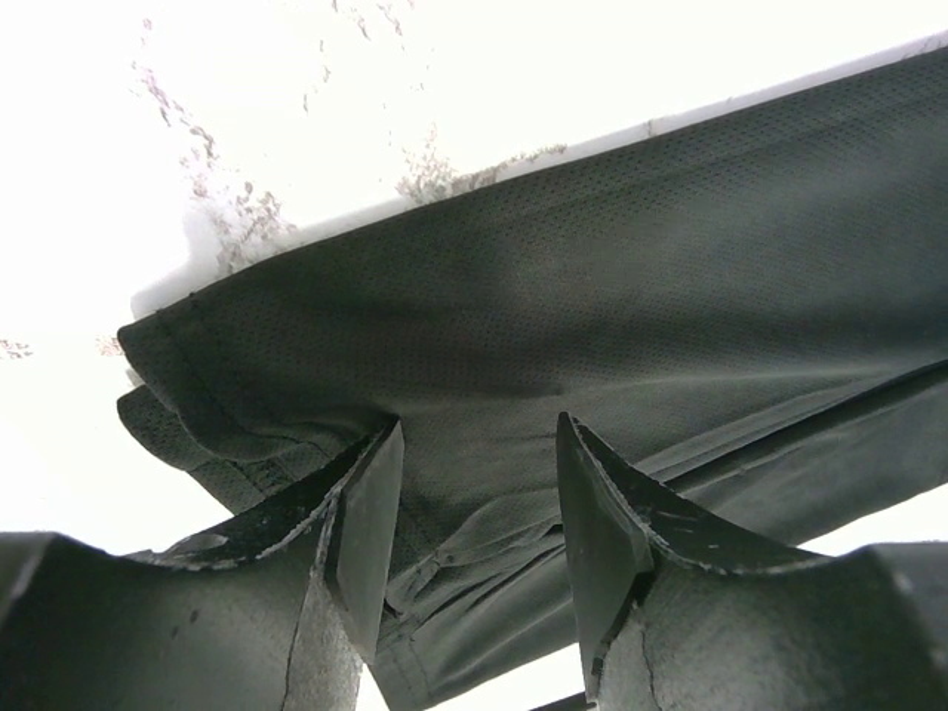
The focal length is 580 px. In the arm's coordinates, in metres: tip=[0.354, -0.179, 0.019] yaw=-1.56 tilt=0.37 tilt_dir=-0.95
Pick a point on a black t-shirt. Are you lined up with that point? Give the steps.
Black t-shirt: at (696, 288)
Spot straight below the gripper: (473, 425)
Offset right in the image ≈ 0.059 m
Offset up in the image ≈ 0.030 m
Image right, in the arm's axes = (cos(yaw), sin(yaw)) = (cos(-1.56), sin(-1.56)) = (0.011, -1.000)
Image up, in the arm's axes = (-sin(yaw), cos(yaw)) = (1.000, 0.011)
Move = offset right * image right + offset up * image up = 0.059 * (0.011, -1.000) + 0.030 * (1.000, 0.011) = (0.031, -0.059) m
Target = tip + move = (0.354, -0.179) + (0.031, -0.059) = (0.385, -0.238) m
Distance to move = sqrt(0.031^2 + (-0.059)^2) = 0.067 m
Lined up (within 0.02 m)? 0.067 >= 0.02, so no
